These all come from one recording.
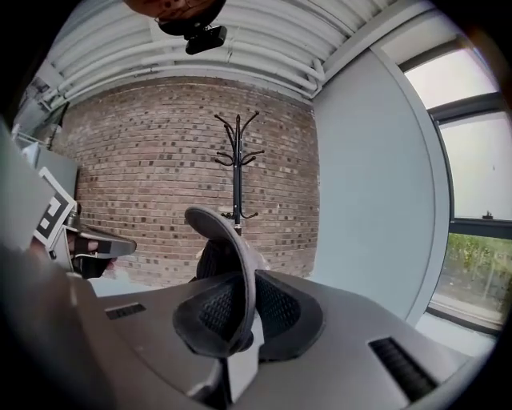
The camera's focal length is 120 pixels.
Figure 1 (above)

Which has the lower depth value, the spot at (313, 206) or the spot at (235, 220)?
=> spot at (235, 220)
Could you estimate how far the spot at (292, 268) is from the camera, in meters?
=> 1.23
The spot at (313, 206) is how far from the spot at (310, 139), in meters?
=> 0.82
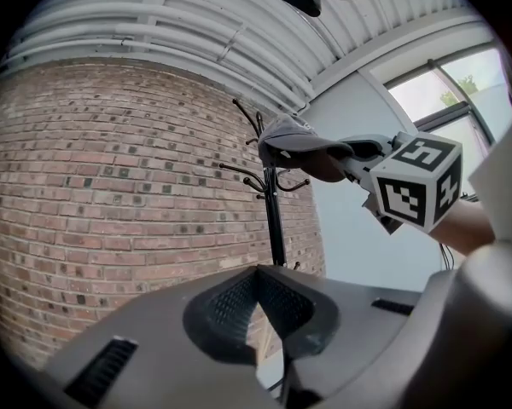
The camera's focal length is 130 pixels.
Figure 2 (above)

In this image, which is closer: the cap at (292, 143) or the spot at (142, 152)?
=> cap at (292, 143)
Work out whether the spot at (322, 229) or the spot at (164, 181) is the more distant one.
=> spot at (322, 229)
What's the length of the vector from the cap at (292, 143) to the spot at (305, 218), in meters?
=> 1.06
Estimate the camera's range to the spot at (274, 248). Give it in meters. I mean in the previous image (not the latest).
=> 1.16
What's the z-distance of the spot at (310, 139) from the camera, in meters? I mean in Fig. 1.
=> 1.30
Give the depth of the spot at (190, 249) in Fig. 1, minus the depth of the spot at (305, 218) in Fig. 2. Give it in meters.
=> -0.23
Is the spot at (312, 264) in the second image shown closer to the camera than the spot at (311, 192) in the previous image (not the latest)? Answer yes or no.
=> Yes
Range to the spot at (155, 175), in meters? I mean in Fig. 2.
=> 0.50
